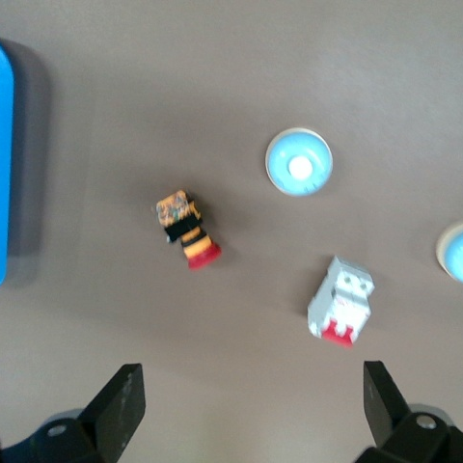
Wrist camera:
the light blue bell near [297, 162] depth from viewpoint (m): 0.33
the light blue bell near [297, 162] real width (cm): 6
